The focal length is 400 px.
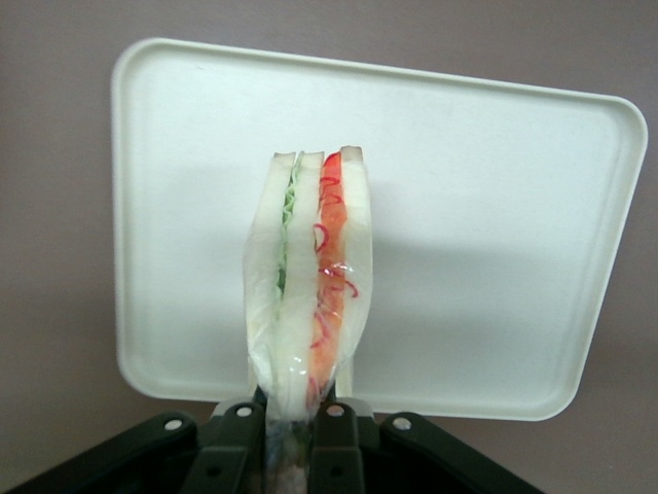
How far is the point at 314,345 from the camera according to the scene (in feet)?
0.43

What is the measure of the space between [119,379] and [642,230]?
440 mm

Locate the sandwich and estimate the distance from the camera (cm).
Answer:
[307, 298], 14.2 cm

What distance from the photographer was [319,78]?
27.7 centimetres

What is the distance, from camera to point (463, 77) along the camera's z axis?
27.9 cm

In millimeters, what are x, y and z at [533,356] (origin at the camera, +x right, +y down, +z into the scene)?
(171, 89, 337)

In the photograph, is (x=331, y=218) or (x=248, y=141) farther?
(x=248, y=141)

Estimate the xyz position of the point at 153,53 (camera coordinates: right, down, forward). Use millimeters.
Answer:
(-121, -135, 269)

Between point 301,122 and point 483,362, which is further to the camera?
point 483,362

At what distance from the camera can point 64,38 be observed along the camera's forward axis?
0.27m

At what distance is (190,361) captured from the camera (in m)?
0.32

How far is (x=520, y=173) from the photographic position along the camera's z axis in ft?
0.98

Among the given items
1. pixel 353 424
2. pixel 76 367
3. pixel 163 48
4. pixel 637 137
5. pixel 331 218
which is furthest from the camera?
pixel 76 367

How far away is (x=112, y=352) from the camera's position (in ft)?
1.05

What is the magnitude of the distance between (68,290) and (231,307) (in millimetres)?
127

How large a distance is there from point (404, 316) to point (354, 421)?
21.6cm

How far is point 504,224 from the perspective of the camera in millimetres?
308

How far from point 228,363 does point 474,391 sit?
0.21 meters
